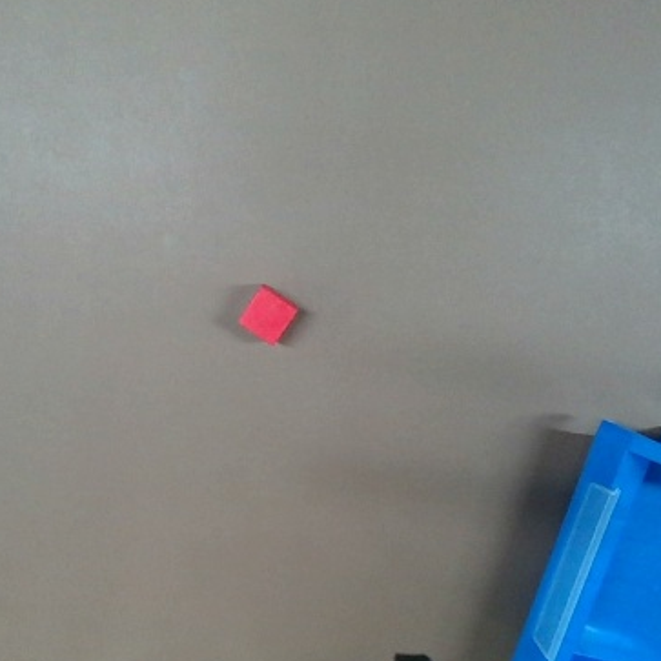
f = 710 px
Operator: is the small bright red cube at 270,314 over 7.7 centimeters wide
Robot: No
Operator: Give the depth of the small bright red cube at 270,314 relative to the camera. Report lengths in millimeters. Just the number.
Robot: 574
